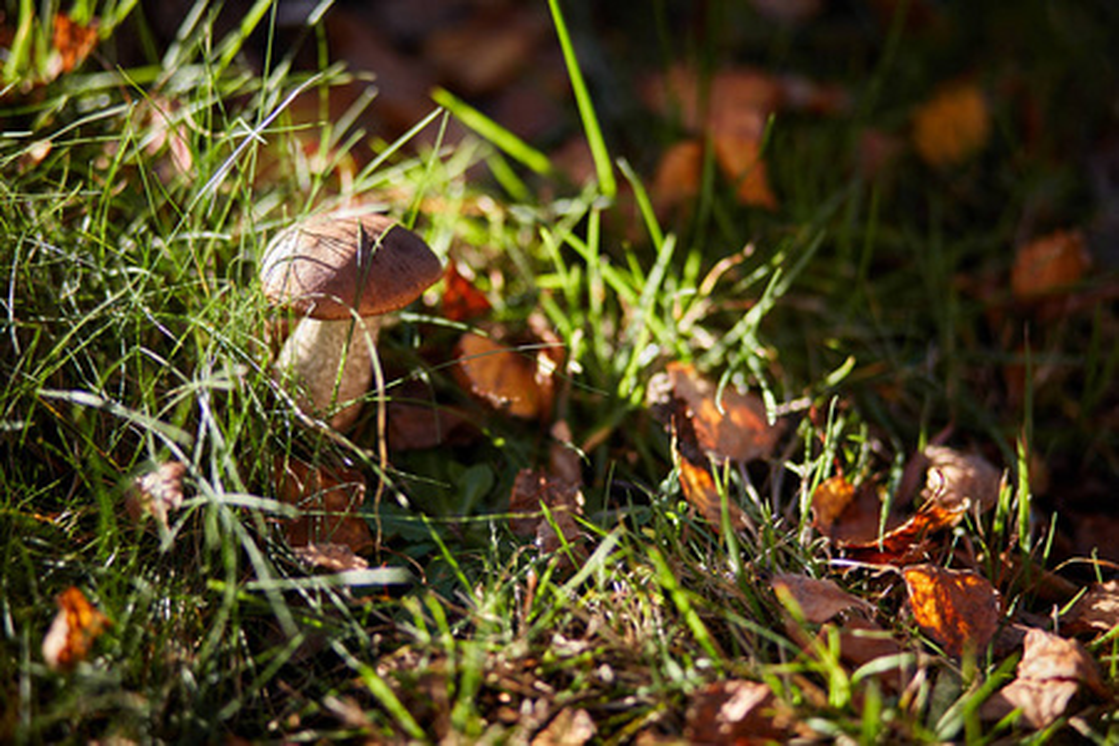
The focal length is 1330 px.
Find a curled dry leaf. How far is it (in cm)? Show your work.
Position in the image: (866, 518)
Edge pixels: (814, 511), (958, 523)
Apparent span = sqrt((958 - 814)^2 + (523 - 511)^2) = 144 px
True span: about 4.9 cm
Depth = focal length * true span / apparent span = 1330 * 4.9 / 144 = 45.3 cm
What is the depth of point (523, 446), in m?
0.480
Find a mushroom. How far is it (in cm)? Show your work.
Position in the image: (341, 302)
Edge pixels: (309, 411), (364, 217)
Apparent span = sqrt((364 - 309)^2 + (411 - 217)^2) = 202 px
True span: about 6.4 cm
Depth = focal length * true span / apparent span = 1330 * 6.4 / 202 = 42.1 cm
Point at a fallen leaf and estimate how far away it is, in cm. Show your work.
Position in the image: (1048, 680)
Edge pixels: (983, 714), (1090, 657)
Apparent span = sqrt((1090 - 983)^2 + (714 - 657)^2) = 121 px
True span: about 3.6 cm
Depth = focal length * true span / apparent span = 1330 * 3.6 / 121 = 39.6 cm
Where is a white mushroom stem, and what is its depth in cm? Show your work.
Position in the image: (326, 361)
Edge pixels: (329, 322), (334, 428)
Apparent span = sqrt((334 - 329)^2 + (428 - 322)^2) = 106 px
True span: about 3.6 cm
Depth = focal length * true span / apparent span = 1330 * 3.6 / 106 = 45.2 cm
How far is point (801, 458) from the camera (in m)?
0.488
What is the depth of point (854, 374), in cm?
51.5
